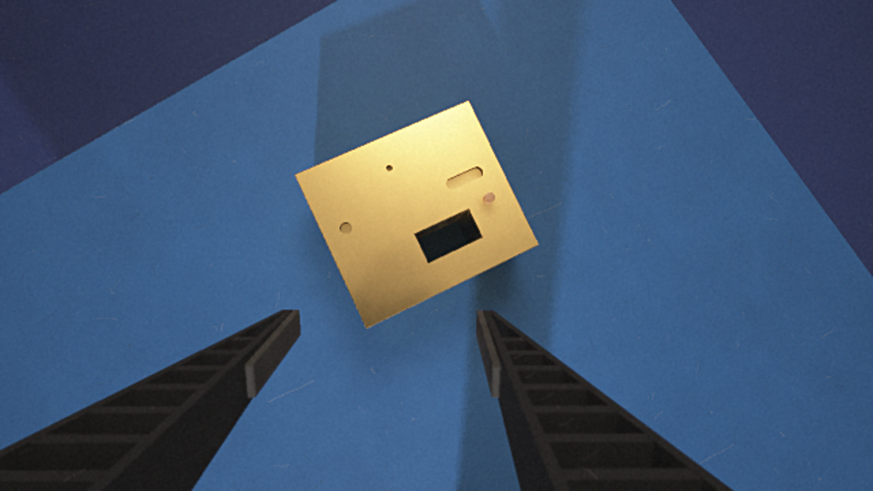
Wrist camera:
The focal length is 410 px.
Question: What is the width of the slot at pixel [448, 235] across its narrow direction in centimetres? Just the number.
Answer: 2.0

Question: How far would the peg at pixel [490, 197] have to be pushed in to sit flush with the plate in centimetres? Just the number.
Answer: 0.6

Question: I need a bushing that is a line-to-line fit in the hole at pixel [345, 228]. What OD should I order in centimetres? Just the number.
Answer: 0.7

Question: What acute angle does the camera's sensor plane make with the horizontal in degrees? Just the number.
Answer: 8

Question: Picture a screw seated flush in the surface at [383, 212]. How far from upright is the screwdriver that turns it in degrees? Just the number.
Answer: 0

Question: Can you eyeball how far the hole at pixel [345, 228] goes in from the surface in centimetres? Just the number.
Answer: 0.4

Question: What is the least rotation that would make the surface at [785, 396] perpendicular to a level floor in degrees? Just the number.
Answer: 90

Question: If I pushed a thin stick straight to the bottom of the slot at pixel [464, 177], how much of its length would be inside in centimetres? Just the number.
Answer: 0.5

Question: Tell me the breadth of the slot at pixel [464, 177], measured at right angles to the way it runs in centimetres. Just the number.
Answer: 0.7

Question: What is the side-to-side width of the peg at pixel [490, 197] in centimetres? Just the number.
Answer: 0.7

